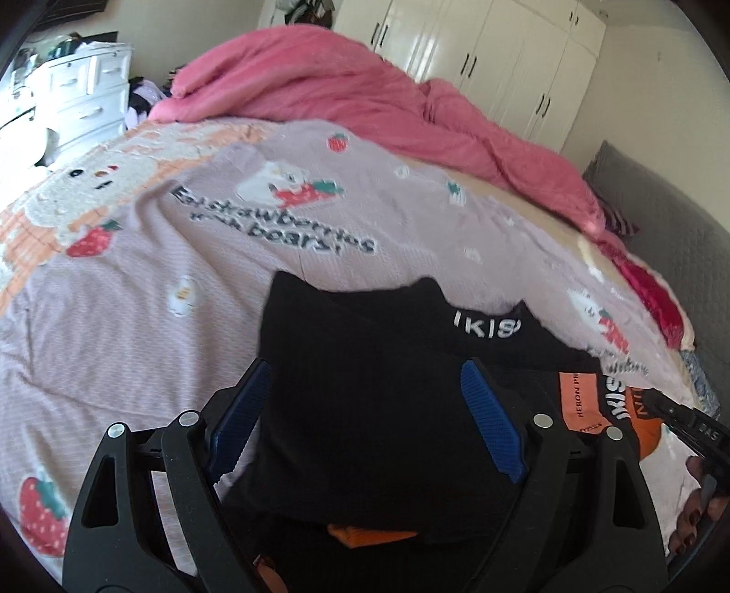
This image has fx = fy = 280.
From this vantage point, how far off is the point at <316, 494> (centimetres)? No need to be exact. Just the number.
12

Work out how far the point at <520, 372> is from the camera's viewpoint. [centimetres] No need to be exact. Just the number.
22

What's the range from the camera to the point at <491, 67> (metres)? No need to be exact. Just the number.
1.67

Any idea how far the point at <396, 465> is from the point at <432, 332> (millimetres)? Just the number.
126

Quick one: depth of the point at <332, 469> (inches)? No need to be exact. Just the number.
5

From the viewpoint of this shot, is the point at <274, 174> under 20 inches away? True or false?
true

